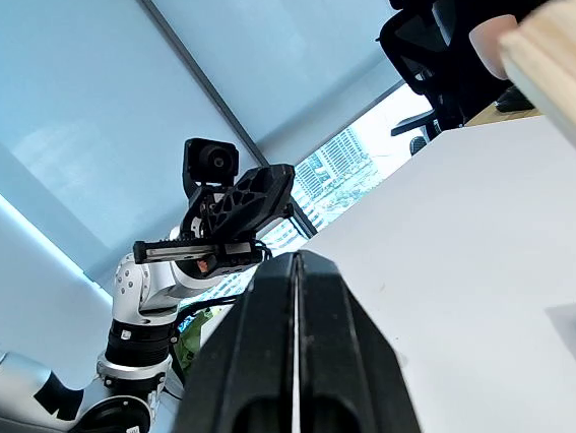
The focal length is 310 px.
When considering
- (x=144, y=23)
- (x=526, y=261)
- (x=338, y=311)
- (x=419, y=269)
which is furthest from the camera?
(x=144, y=23)

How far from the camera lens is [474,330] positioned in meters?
0.261

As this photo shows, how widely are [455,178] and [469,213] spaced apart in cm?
12.4

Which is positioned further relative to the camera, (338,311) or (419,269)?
(419,269)

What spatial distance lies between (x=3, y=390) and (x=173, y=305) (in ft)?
0.556

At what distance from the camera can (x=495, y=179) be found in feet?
1.430

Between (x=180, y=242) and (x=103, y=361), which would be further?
(x=103, y=361)

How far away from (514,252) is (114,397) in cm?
43.9

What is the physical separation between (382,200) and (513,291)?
364 millimetres

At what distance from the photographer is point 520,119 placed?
0.535 meters

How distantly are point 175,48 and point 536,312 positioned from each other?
1.596 meters

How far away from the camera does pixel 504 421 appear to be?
7.57 inches

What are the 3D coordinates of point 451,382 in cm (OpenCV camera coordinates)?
(13.2, 13.4, 23.6)

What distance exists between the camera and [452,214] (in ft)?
1.408

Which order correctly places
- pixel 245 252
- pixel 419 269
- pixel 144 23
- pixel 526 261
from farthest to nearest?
pixel 144 23 > pixel 419 269 > pixel 526 261 > pixel 245 252

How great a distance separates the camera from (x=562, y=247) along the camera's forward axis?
0.275 metres

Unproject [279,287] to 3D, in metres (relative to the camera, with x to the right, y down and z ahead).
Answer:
(-0.002, 0.017, 0.072)

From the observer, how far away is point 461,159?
0.551 meters

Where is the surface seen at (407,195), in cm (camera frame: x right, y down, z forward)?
(22.0, -3.8, 56.4)

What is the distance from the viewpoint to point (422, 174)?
0.602 m

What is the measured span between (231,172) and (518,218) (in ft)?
1.053

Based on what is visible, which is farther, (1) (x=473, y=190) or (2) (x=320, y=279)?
(1) (x=473, y=190)

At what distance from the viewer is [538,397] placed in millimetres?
191
